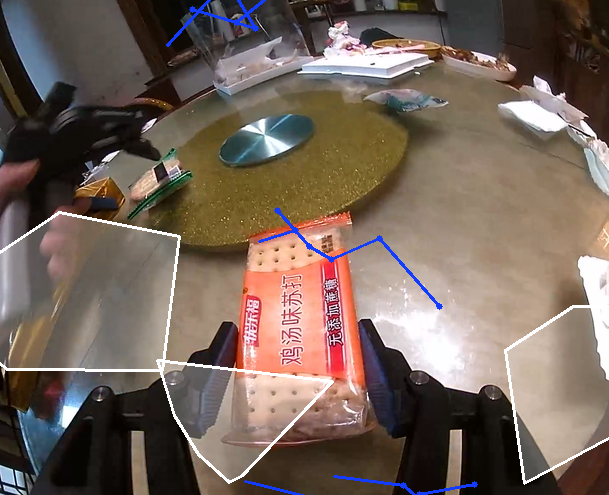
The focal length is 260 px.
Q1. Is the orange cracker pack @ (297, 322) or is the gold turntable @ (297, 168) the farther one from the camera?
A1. The gold turntable.

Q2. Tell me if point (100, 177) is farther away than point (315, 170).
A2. Yes.

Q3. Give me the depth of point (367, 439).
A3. 0.115 m.

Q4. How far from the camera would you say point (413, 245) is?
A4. 0.186 m.

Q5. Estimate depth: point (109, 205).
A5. 0.243 m.

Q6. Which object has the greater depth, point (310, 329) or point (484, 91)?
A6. Point (484, 91).

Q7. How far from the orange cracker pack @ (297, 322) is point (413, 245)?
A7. 0.117 m.

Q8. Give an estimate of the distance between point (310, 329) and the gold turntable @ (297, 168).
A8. 0.178 m.

